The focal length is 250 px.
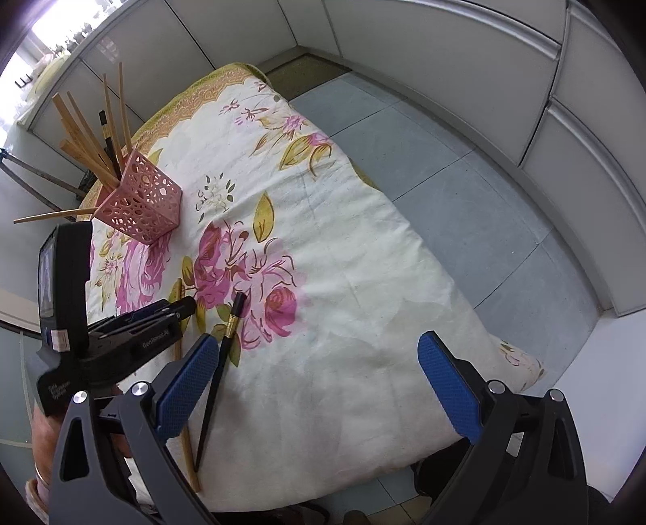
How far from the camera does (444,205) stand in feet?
1.659

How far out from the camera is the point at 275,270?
0.690ft

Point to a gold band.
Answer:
(231, 327)

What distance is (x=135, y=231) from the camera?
0.830 feet

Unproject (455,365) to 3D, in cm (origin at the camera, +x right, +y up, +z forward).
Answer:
(5.1, -3.7, 7.8)

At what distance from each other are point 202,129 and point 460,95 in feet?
1.813

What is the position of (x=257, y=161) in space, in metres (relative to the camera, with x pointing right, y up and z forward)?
(-0.070, 0.122, 0.263)

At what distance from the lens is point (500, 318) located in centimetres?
39.9

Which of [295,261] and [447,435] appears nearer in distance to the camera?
[447,435]

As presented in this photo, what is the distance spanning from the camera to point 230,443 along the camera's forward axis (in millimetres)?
170

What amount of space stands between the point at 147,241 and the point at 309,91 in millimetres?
840

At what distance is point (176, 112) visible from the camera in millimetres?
415

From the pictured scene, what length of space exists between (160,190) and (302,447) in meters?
0.315

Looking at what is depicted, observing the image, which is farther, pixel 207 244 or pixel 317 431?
pixel 207 244

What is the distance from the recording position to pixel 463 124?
476 mm

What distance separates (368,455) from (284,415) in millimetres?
72

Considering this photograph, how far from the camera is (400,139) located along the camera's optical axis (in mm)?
596

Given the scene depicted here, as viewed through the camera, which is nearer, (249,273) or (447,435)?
(447,435)
